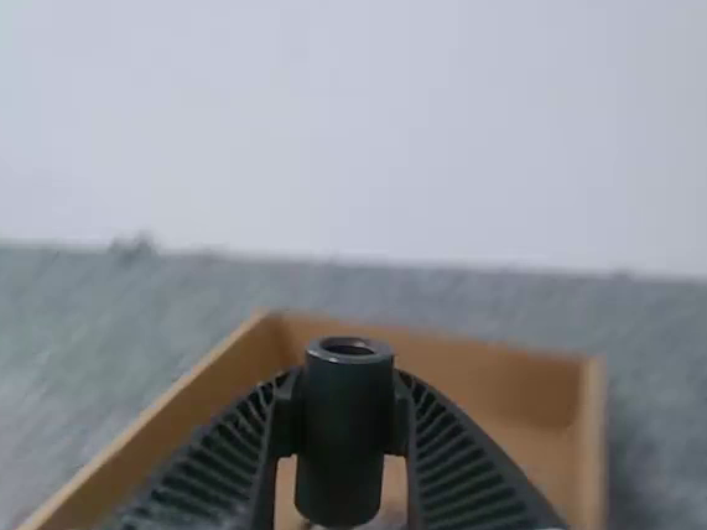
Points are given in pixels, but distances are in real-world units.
Q1. I want to know how far the spot at (511, 278) is from the spot at (551, 69). Roughly is fine.
A1. Around 123 millimeters.

Q2. What depth does the camera see the spot at (551, 69) at? Roughly is fine.
A2. Around 293 millimeters.

Q3. How much distance lies between the spot at (143, 218) and the spot at (247, 120), point to point? Roughly is fine.
A3. Around 132 millimeters.

Q4. The spot at (639, 305) to the spot at (117, 258), how far? Roughly is fine.
A4. Around 376 millimeters.

Q5. Ranking the spot at (639, 305) and the spot at (117, 258) by distance from the camera, which comes out farther?
A5. The spot at (117, 258).

Q6. How far away does the spot at (511, 278) sit from the point where this was shot? Roughly is fine.
A6. Around 344 millimeters.

